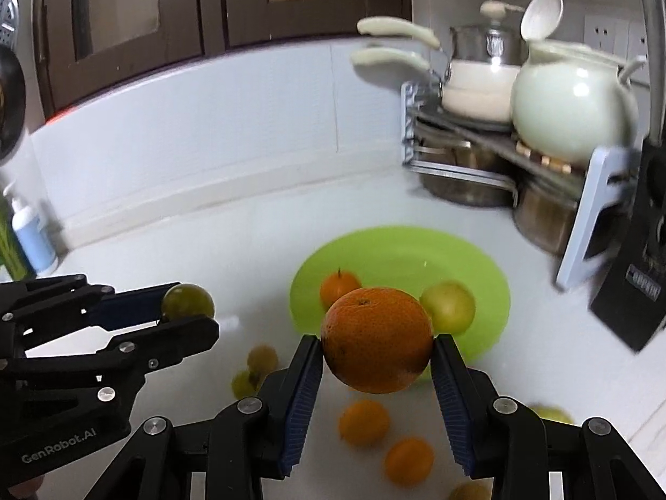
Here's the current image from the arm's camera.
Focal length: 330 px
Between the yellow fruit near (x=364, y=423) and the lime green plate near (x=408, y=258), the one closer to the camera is the yellow fruit.
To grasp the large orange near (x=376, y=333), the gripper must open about 38 mm.
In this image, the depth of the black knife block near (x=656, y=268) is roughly 226 mm.
